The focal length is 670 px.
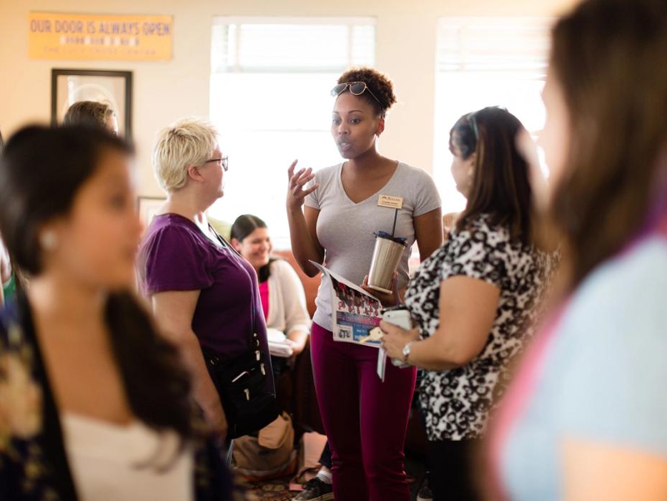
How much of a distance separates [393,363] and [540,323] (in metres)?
0.38

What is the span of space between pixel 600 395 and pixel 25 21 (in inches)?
221

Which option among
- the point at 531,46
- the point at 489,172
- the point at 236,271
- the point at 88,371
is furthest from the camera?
the point at 531,46

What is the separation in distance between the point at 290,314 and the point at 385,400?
1.75 meters

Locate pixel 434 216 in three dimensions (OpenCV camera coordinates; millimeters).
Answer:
(327, -110, 2195)

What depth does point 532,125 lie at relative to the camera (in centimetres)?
523

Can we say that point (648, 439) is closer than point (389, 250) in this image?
Yes

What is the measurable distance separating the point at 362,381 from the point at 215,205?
3.50 metres

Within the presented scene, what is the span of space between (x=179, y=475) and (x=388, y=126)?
14.8ft

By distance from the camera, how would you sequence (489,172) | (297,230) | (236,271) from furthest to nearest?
(297,230)
(236,271)
(489,172)

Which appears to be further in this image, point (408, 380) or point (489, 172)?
point (408, 380)

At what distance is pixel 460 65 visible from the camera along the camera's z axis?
526 cm

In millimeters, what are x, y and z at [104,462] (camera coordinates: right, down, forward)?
(-281, 260, 821)

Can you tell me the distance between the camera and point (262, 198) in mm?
5415

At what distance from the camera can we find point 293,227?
2.25 metres

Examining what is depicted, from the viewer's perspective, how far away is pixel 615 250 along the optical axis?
2.11 feet

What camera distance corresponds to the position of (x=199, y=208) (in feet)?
6.22

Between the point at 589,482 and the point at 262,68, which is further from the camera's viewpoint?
the point at 262,68

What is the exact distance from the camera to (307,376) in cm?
363

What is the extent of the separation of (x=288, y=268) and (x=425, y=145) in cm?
192

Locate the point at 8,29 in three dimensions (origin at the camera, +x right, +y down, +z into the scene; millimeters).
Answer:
(-2530, -1719, 5194)

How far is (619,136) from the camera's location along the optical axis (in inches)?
25.5

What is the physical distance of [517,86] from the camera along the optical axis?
5281 millimetres
